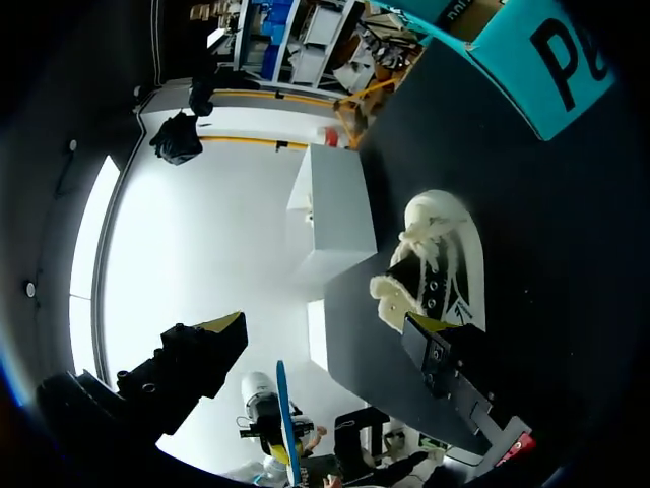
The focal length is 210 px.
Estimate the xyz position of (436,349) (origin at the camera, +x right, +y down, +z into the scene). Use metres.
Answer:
(0.045, 0.044, 0.072)

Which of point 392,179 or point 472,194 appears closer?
point 472,194

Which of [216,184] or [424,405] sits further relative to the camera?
[216,184]

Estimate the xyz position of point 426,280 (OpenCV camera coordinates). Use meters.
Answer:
(0.100, 0.038, 0.196)

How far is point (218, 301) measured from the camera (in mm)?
1378

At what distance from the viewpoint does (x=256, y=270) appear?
1.533 meters

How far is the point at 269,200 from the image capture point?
1.710 metres

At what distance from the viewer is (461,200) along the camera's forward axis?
0.244 meters

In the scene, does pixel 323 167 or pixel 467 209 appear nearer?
pixel 467 209

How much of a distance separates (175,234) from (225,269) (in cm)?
52.6

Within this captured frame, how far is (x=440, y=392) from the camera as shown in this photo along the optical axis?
0.203ft

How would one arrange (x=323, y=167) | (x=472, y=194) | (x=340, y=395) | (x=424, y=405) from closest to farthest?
(x=472, y=194) → (x=424, y=405) → (x=323, y=167) → (x=340, y=395)

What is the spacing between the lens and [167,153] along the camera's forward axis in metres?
1.090

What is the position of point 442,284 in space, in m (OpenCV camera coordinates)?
(0.121, 0.044, 0.197)

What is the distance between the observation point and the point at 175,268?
132.2 centimetres

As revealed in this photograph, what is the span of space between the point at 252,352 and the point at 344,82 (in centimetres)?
268.2

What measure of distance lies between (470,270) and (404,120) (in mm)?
312

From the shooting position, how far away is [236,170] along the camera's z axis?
169.0 cm

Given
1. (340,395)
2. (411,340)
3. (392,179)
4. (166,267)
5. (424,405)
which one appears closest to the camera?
(411,340)

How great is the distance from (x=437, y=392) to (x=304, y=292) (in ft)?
5.197

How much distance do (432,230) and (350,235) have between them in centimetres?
24.0

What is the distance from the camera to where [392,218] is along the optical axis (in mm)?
404

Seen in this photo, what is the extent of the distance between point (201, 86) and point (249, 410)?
2150 mm
